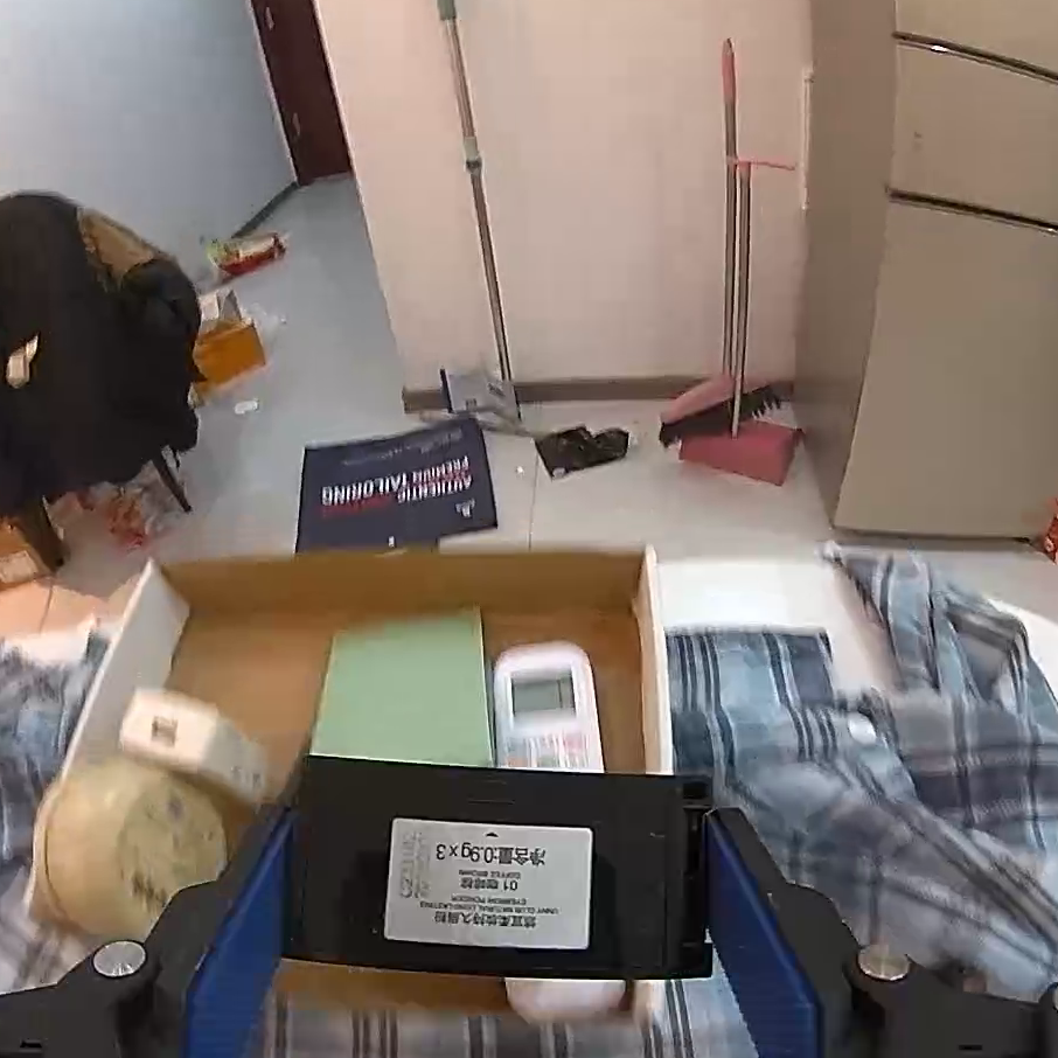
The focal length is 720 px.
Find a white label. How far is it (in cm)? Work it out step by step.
Location: (492, 886)
Edge pixels: (388, 879), (591, 890)
Size in the image = sqrt((591 - 388)**2 + (890 - 879)**2) = 203 px
True size ~ 3.1 cm
Depth = focal length * true size / size in the image = 720 * 3.1 / 203 = 11.0 cm
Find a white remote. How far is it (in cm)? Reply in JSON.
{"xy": [547, 711], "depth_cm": 27.7}
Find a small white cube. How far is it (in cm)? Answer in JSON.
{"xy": [182, 740], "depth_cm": 23.7}
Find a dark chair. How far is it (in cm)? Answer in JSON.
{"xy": [42, 355], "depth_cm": 107.7}
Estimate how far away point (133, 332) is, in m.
1.145
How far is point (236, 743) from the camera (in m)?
0.250
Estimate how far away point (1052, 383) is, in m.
0.922
